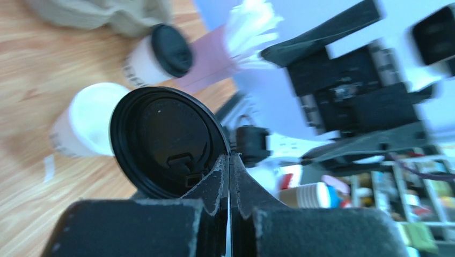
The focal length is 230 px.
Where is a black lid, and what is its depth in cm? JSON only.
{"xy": [173, 52], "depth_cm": 37.6}
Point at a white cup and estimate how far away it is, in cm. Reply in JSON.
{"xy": [79, 130], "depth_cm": 24.2}
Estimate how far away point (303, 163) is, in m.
0.185
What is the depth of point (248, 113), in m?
0.794
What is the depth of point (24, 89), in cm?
30.1
